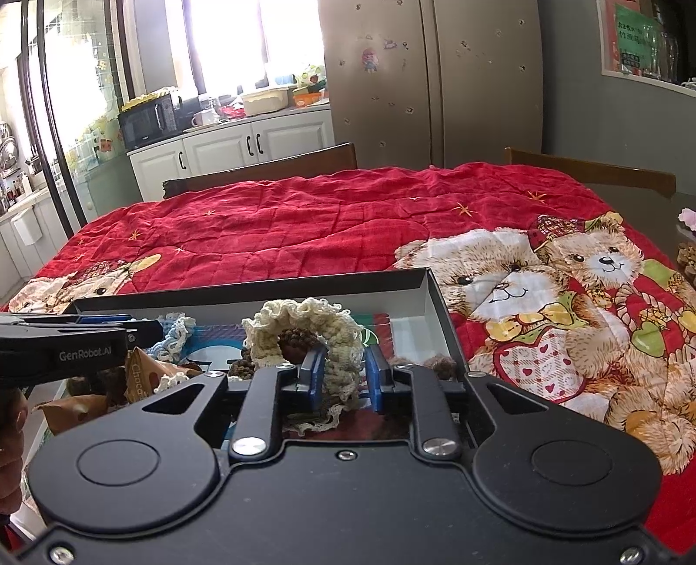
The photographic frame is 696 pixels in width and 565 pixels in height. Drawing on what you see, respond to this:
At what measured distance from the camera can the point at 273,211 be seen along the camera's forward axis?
1.309 feet

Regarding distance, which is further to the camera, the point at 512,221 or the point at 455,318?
the point at 512,221

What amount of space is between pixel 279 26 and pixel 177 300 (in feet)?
6.882

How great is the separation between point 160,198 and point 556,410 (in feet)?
7.237

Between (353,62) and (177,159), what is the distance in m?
1.191

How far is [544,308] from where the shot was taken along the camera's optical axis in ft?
0.694

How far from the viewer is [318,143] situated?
1.574m

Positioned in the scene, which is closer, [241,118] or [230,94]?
[241,118]

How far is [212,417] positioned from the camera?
0.228ft

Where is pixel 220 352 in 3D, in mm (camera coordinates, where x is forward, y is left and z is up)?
(207, 87, -54)

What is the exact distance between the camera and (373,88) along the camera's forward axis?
1.102 metres

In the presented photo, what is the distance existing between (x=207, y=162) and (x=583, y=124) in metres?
1.859

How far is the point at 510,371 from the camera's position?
0.570 feet

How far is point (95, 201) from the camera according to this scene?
1.516 meters

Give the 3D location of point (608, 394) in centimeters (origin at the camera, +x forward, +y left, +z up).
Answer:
(13.7, -15.8, -7.3)

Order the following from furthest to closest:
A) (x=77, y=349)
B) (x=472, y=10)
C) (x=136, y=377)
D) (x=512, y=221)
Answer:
(x=472, y=10), (x=512, y=221), (x=136, y=377), (x=77, y=349)

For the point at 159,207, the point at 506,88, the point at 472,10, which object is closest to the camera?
the point at 159,207

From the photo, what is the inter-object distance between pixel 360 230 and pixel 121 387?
266mm

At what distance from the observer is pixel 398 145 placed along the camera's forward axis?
122.1 centimetres

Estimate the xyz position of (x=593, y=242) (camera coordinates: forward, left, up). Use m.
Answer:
(0.271, -0.264, 0.034)

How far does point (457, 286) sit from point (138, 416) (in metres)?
0.235

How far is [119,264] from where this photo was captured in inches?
14.20

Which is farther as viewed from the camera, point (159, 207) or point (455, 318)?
point (159, 207)
